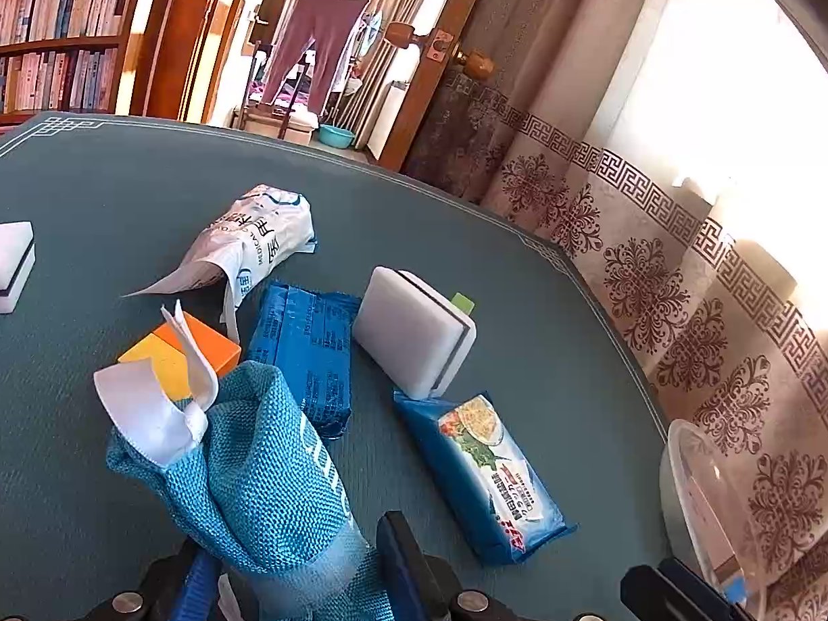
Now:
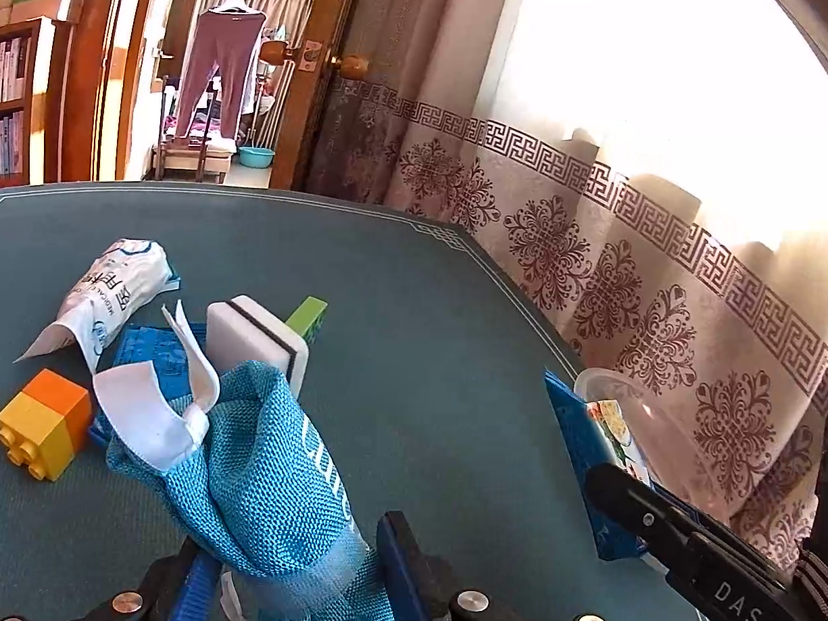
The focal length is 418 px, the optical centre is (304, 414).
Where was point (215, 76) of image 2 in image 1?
[309, 49]
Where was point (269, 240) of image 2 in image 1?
[395, 223]
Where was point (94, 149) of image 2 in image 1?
[184, 100]
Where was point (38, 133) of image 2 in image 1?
[129, 73]
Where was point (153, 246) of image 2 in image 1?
[301, 201]
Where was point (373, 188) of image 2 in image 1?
[468, 190]
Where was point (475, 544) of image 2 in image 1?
[585, 576]
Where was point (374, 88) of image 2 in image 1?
[486, 91]
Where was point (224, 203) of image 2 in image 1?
[343, 174]
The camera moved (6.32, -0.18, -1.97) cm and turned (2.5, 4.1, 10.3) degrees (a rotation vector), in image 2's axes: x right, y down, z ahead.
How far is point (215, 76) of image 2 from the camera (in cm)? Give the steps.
In image 1: (309, 49)
Lens distortion: too large to triangulate
Depth ≈ 188.5 cm
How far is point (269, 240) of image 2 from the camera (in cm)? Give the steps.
In image 1: (395, 223)
Lens distortion: too large to triangulate
Depth ≈ 39.0 cm
